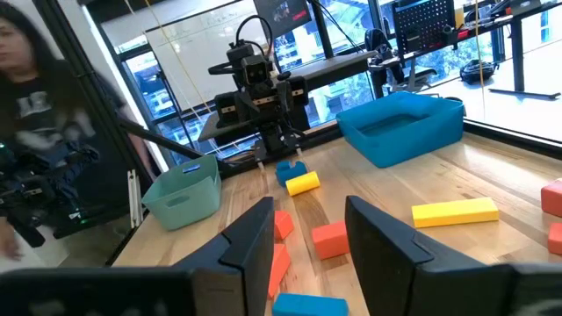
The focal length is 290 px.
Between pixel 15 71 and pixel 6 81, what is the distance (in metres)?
0.03

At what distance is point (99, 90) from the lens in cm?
66.6

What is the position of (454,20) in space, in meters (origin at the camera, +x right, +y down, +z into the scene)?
(1.362, -1.118, 2.285)

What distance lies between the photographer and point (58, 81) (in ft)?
2.25

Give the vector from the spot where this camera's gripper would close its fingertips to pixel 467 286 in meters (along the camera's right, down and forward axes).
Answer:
(0.018, 0.001, -0.065)

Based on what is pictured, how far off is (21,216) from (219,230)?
52.2 cm

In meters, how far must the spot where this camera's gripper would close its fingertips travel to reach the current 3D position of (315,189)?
0.44

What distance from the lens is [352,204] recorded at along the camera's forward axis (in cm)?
9.7

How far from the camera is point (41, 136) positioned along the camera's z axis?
0.72m

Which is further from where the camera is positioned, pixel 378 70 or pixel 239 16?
pixel 239 16

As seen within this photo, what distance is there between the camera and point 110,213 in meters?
0.78

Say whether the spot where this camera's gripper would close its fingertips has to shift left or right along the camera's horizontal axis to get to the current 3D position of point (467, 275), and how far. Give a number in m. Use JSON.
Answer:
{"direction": "right", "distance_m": 0.018}

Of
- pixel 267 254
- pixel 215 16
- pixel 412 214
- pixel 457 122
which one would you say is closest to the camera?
pixel 267 254

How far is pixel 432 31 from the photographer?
7.553 feet

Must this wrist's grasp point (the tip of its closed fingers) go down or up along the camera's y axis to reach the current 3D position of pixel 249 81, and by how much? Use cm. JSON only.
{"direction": "up", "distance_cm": 17.6}

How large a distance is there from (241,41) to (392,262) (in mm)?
630

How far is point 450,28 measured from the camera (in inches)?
90.54

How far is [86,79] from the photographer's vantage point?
648 mm

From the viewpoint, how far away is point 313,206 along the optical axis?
1.599 feet

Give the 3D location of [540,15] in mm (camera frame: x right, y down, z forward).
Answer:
(2688, -1515, 2991)

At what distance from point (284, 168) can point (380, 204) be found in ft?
0.82

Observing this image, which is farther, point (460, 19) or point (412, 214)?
point (460, 19)

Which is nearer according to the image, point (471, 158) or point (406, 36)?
point (471, 158)

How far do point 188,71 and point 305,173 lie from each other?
2912 mm

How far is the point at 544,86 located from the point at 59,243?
152.39 inches

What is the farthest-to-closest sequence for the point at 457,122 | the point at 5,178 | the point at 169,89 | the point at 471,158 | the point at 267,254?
the point at 169,89
the point at 5,178
the point at 457,122
the point at 471,158
the point at 267,254

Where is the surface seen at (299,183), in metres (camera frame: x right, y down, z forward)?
(0.026, 0.046, 0.537)
